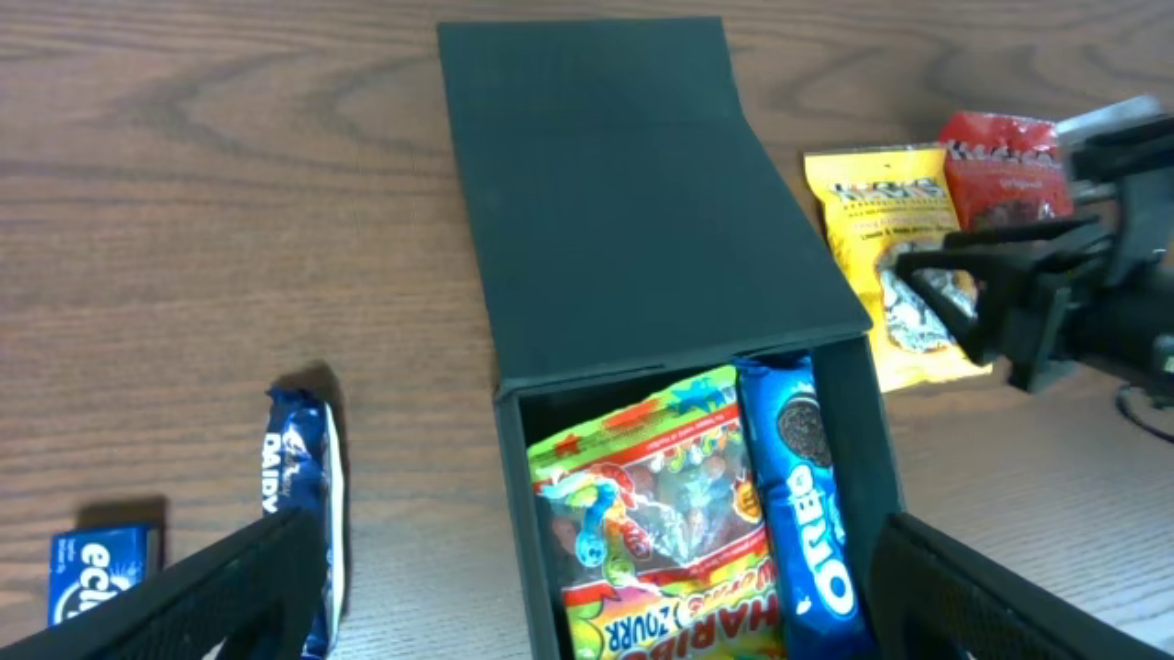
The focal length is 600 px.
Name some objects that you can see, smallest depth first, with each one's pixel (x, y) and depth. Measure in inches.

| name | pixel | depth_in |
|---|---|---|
| small blue box | [87, 567] | 10.8 |
| blue cookie package | [301, 455] | 11.9 |
| colorful candy bag | [659, 532] | 13.2 |
| black box | [633, 233] | 13.3 |
| blue cookie package | [789, 450] | 13.4 |

